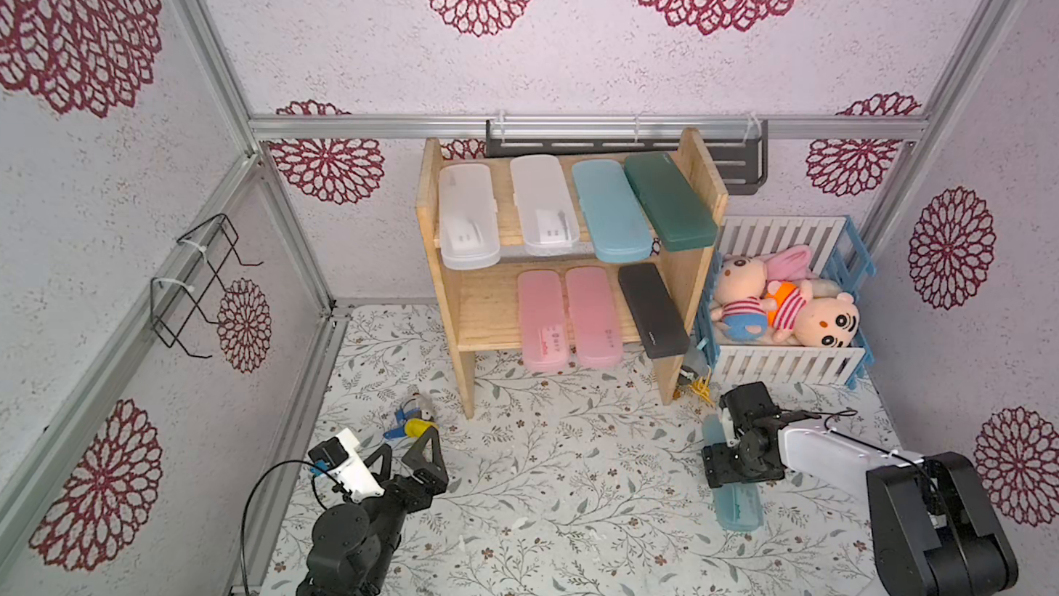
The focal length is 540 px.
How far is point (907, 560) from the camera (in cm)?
47.9
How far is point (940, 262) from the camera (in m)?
0.959
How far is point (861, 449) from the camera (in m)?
0.570
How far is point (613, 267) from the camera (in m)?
0.986
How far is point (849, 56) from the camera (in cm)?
88.5
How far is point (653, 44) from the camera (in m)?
0.864
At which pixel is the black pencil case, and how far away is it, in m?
(661, 329), 0.889 m
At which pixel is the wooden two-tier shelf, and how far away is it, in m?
(694, 157), 0.785 m
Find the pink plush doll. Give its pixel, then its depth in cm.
(744, 304), 105.6 cm
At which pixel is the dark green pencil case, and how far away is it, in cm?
(680, 222), 72.0 cm
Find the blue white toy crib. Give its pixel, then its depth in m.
(841, 257), 1.178 m
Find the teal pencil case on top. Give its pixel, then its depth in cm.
(619, 232), 70.8 cm
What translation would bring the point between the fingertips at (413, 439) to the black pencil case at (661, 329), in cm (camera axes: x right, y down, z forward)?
37.0, -15.8, 13.9
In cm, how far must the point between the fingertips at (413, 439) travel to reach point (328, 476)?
14.5
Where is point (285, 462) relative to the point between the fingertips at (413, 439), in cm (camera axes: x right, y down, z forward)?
-8.0, -0.8, -19.5
